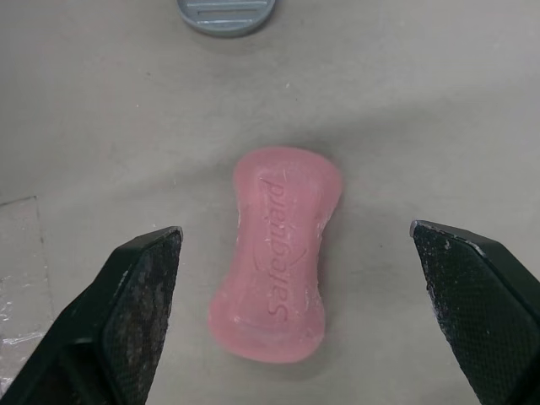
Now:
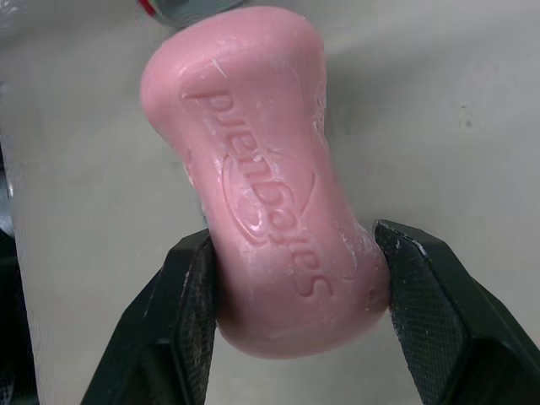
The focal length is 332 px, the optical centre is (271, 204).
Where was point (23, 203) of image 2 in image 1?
out of view
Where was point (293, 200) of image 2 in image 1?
moved
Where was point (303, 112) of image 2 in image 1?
moved
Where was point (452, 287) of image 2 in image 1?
on the gripper
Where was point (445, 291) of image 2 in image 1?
on the gripper
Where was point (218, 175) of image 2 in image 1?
moved
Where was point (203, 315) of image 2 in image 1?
on the gripper
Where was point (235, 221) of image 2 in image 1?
moved
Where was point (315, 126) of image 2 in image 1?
moved
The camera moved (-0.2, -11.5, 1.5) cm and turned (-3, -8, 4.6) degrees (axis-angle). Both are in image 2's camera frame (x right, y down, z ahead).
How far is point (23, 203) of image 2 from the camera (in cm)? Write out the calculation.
Same point in image 1: out of view, so can't triangulate
Depth ≈ 18.4 cm
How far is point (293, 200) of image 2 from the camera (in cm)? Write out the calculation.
Same point in image 1: it moved, so can't triangulate
Depth ≈ 7.7 cm
